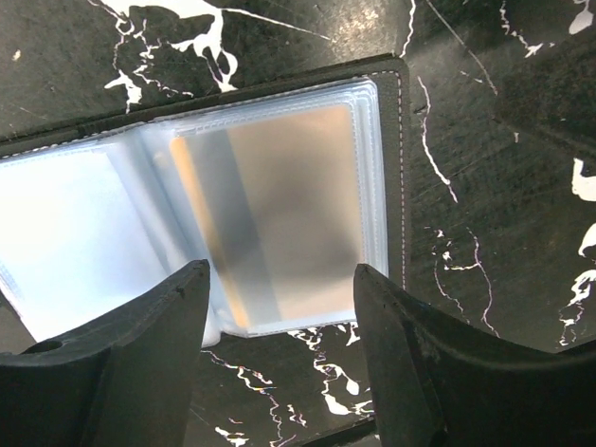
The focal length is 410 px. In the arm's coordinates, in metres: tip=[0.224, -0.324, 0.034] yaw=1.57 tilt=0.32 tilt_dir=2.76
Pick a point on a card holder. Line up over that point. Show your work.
Card holder: at (252, 181)
Spot straight below the gripper: (275, 252)
Gap right in the image ≈ -0.007 m
Gap up in the image ≈ 0.031 m
Image right, in the arm's axes = (cos(yaw), sin(yaw)) = (cos(1.57), sin(1.57)) = (0.001, 1.000)
Image up, in the arm's axes = (-sin(yaw), cos(yaw)) = (-1.000, 0.001)
Move = gap right × image right + gap up × image up = -0.007 × (0.001, 1.000) + 0.031 × (-1.000, 0.001) = (-0.031, -0.007) m
Goal = tip + move = (0.224, -0.324) + (-0.031, -0.007) = (0.193, -0.331) m
Distance to move = √((-0.031)² + (-0.007)²) = 0.032 m
Lined up before moving (within 0.02 m)? 0.032 ≥ 0.02, so no
